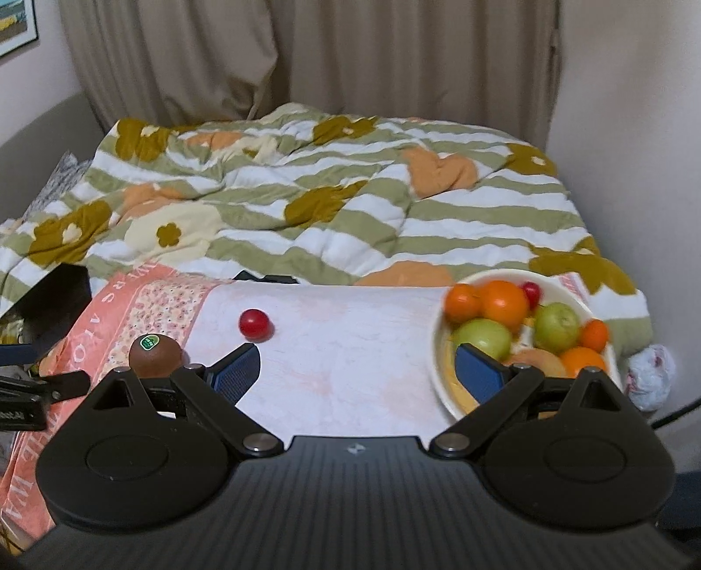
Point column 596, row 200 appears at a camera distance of 81.5 centimetres.
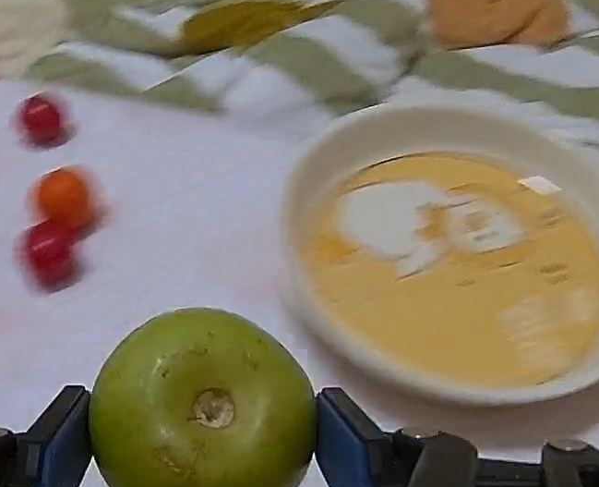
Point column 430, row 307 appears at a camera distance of 33.0 centimetres.
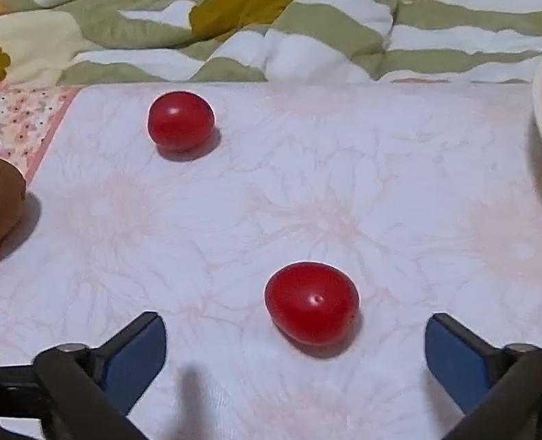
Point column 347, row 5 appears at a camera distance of 60.5 centimetres.
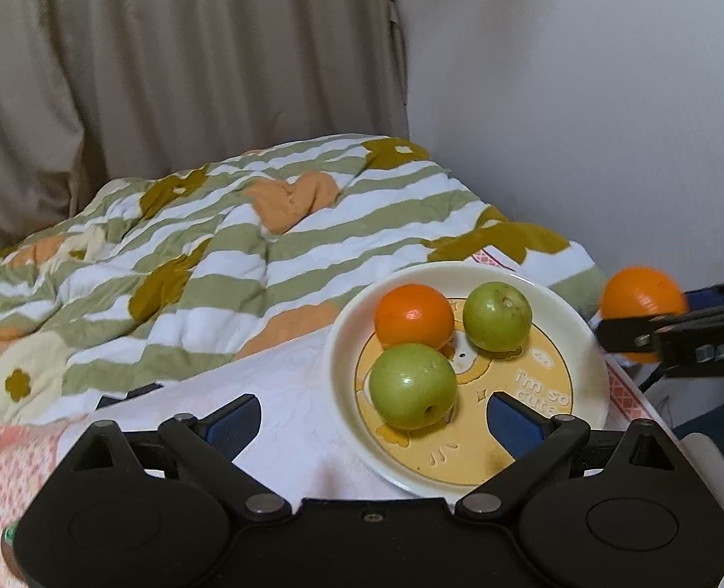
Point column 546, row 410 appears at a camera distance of 22.6 centimetres.
